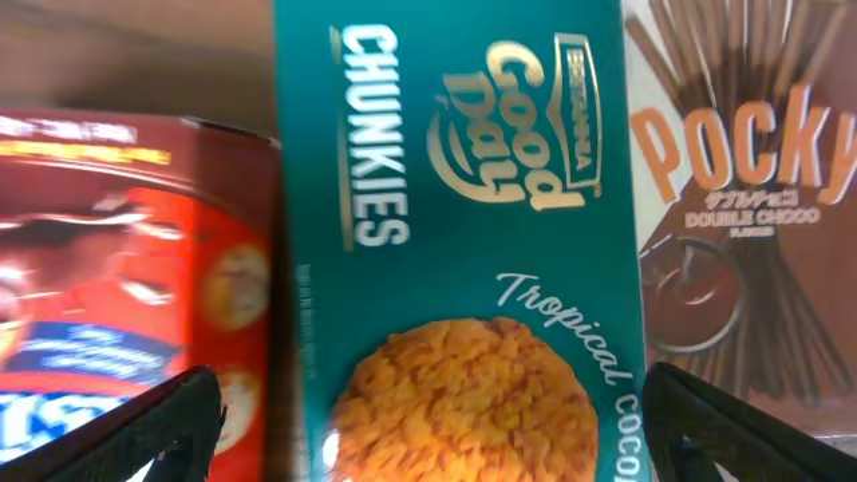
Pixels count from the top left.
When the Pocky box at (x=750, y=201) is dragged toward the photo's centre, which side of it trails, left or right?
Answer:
right
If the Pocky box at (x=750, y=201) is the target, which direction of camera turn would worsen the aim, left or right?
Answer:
left
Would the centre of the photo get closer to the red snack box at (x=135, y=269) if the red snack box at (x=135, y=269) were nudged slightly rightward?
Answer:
yes
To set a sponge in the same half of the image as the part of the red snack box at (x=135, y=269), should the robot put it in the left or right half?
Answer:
left
